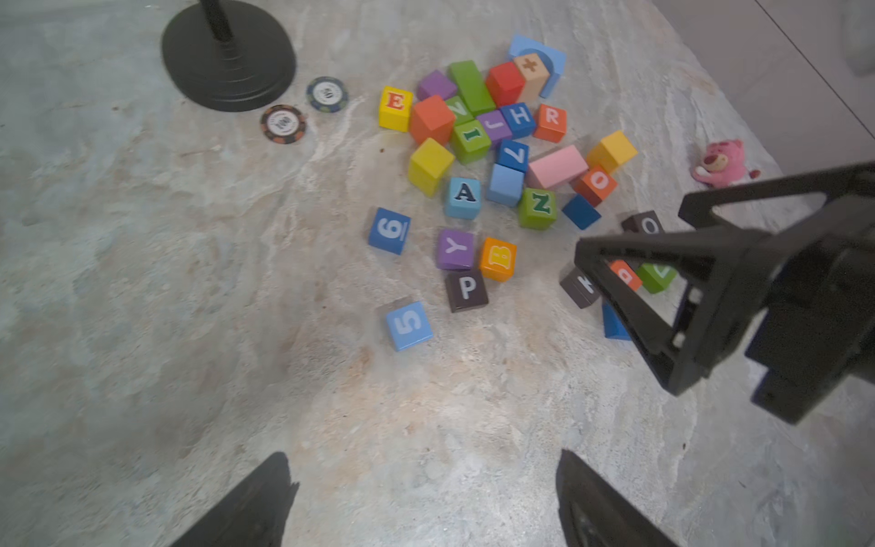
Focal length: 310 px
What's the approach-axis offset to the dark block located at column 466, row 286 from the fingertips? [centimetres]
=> roughly 16.5 cm
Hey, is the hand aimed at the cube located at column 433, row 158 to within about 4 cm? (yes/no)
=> no
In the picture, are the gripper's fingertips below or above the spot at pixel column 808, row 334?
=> below
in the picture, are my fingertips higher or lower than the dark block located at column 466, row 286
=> lower
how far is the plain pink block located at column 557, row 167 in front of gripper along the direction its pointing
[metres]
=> roughly 0.252 m
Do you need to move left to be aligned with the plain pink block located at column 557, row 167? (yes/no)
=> no
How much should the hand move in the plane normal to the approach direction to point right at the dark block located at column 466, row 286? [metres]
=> right 0.034 m / down 0.026 m
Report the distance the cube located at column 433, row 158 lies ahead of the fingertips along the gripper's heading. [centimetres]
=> roughly 21.9 cm
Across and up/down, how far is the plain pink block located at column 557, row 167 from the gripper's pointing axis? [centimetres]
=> right 12.9 cm / up 5.1 cm
